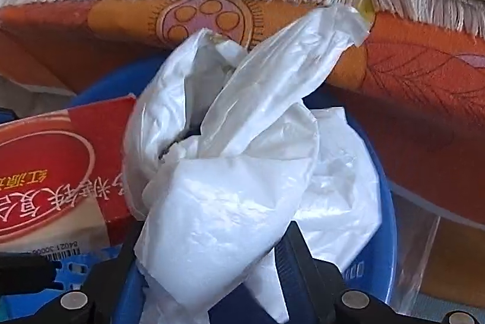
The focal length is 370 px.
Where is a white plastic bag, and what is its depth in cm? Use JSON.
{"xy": [216, 196], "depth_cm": 9.0}
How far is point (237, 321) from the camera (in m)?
0.36
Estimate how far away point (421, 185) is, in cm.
23.8
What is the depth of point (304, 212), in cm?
10.8
